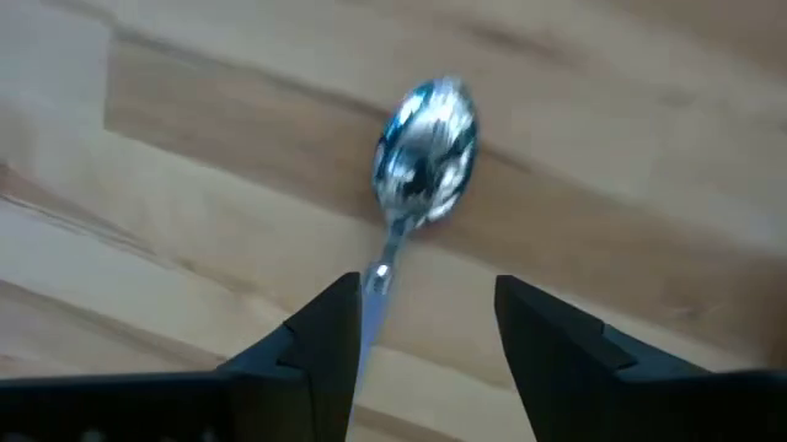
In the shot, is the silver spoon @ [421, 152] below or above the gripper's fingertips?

In the shot, the silver spoon @ [421, 152] is above the gripper's fingertips.

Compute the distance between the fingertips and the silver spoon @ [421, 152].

Distance from the fingertips to the silver spoon @ [421, 152]: 49 millimetres.

